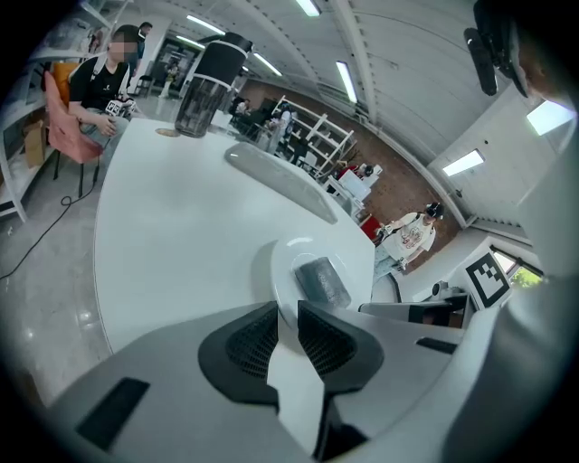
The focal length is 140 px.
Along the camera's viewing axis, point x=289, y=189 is 35 centimeters out.
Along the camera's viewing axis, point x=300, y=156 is 273 centimeters out.
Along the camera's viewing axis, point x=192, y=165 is 18 centimeters out.
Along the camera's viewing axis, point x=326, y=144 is 356 centimeters out.
